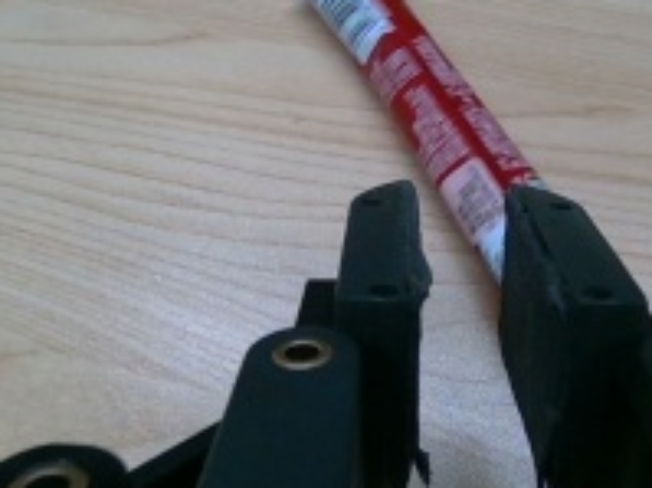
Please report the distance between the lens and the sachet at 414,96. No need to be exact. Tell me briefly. 158 mm from the camera.
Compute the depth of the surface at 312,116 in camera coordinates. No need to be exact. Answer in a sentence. It's roughly 176 mm from the lens.
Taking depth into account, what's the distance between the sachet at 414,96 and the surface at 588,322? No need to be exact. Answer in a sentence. I'd say 94 mm.
